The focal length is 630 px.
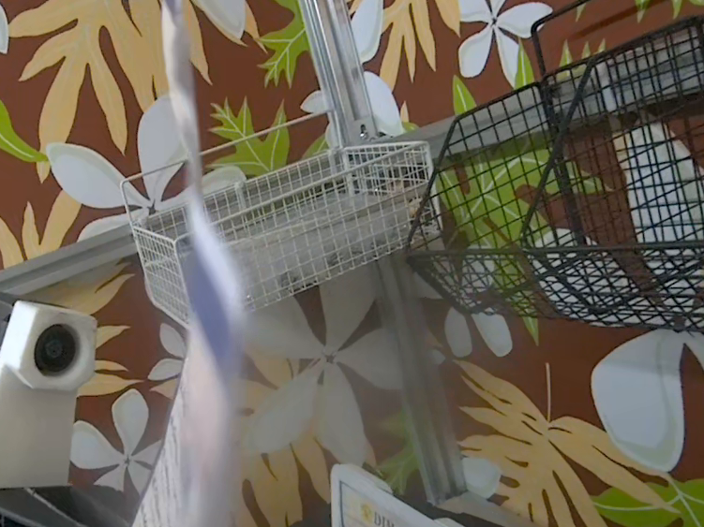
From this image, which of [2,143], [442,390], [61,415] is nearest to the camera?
[61,415]

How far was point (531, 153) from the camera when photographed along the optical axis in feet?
1.952

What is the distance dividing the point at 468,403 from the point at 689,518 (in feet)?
0.818

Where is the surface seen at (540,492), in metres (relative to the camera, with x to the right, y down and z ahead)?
(0.190, 0.232, 0.739)

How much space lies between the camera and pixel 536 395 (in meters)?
0.701

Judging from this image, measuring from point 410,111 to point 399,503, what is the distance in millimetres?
436

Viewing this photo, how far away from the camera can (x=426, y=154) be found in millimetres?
640

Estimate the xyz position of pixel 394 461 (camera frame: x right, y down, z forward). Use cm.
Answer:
(4.9, 24.0, 84.3)

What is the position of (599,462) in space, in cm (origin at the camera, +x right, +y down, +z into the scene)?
(21.6, 17.6, 65.9)

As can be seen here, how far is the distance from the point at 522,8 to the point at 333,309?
353mm

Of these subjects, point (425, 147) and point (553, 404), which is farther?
point (553, 404)

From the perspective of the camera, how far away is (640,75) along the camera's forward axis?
482 mm

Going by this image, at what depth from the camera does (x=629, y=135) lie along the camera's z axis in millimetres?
532

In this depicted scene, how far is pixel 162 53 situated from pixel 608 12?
406 mm

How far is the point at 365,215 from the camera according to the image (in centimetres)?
62.4

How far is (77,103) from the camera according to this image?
0.636 meters

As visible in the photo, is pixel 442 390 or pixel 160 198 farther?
pixel 442 390

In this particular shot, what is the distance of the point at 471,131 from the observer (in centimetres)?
62.9

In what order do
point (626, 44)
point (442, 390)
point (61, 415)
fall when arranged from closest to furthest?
point (61, 415)
point (626, 44)
point (442, 390)

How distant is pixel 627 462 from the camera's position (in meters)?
0.631

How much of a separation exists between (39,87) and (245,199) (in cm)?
24.3

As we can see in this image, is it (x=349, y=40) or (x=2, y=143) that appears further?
(x=349, y=40)

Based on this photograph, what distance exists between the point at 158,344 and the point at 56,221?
17.1 centimetres
